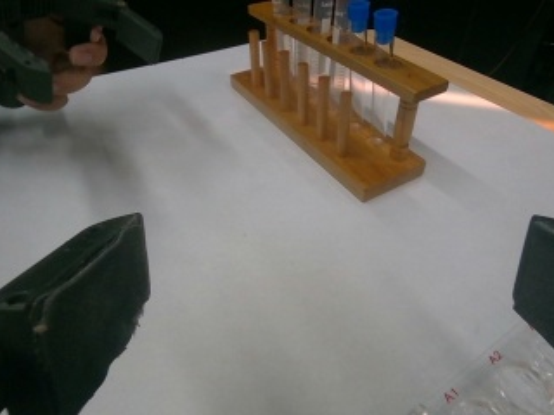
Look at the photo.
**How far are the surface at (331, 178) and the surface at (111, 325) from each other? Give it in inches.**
10.3

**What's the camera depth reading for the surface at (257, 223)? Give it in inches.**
11.1

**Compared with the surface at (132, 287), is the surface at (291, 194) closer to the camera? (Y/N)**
N

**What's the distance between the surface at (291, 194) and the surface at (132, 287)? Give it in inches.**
9.1

